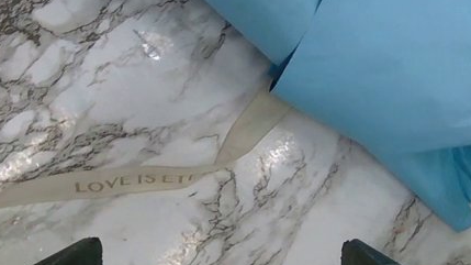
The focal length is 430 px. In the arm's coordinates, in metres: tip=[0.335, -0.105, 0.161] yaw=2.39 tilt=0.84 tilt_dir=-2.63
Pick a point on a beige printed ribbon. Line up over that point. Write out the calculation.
Beige printed ribbon: at (268, 109)
Where the gripper would land: (159, 206)
Gap right in the picture ≈ 0.076 m
Gap up in the picture ≈ 0.065 m
Picture right, in the arm's axes = (cos(yaw), sin(yaw)) = (cos(2.39), sin(2.39)) = (-0.731, 0.683)
Picture up, in the arm's axes = (-sin(yaw), cos(yaw)) = (-0.683, -0.731)
Move = gap right × picture right + gap up × picture up = 0.076 × (-0.731, 0.683) + 0.065 × (-0.683, -0.731) = (-0.100, 0.004) m
Target = tip + move = (0.335, -0.105) + (-0.100, 0.004) = (0.235, -0.101) m
Length of the move = √((-0.100)² + 0.004²) = 0.100 m
Lined up to begin with (within 0.02 m)? 0.100 ≥ 0.02, so no
